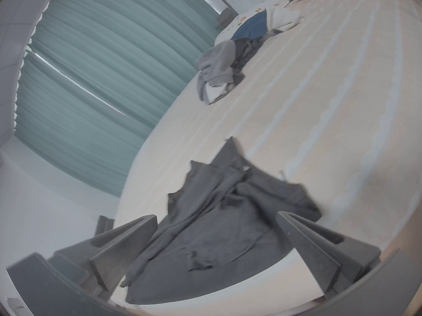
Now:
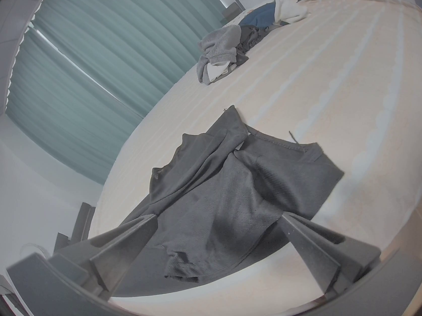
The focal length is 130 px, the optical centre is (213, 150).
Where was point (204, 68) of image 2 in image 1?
[203, 88]
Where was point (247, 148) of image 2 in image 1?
[246, 181]
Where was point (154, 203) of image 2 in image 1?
[172, 227]
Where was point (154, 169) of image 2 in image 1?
[169, 194]
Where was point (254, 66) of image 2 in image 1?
[250, 87]
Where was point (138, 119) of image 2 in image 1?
[146, 132]
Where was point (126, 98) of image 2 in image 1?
[132, 113]
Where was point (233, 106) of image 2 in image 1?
[232, 138]
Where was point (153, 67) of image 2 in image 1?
[155, 81]
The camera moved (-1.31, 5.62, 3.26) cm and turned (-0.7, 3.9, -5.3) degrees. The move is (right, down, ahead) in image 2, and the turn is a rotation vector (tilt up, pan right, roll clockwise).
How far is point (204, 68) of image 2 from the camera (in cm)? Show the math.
Same point in image 1: (203, 88)
Lens distortion: too large to triangulate
Depth by eye ~ 44.3 cm
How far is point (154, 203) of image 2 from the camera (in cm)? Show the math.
Same point in image 1: (172, 227)
Lens distortion: too large to triangulate
Depth by eye ~ 21.3 cm
